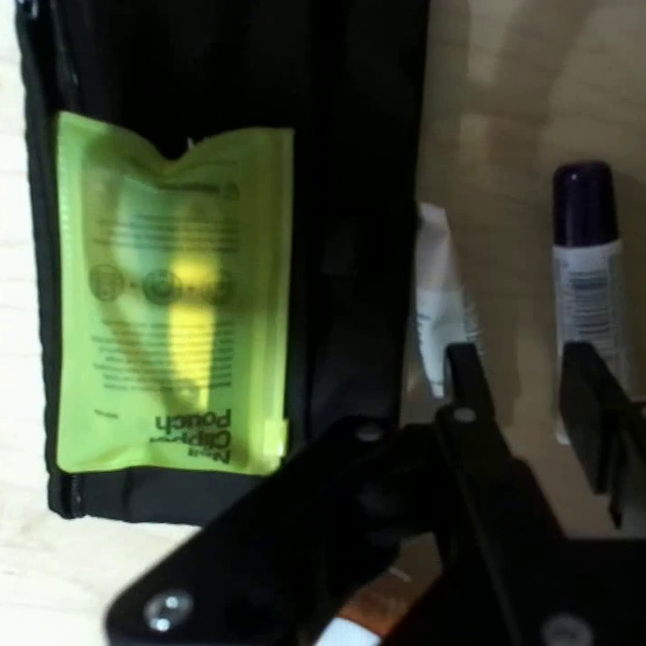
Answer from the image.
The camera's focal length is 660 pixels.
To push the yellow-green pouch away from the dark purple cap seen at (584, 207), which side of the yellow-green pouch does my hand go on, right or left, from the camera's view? Right.
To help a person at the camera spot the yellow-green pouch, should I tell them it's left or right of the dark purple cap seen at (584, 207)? Left.
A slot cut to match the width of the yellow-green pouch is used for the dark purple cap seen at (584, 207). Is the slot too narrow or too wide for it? Too wide.
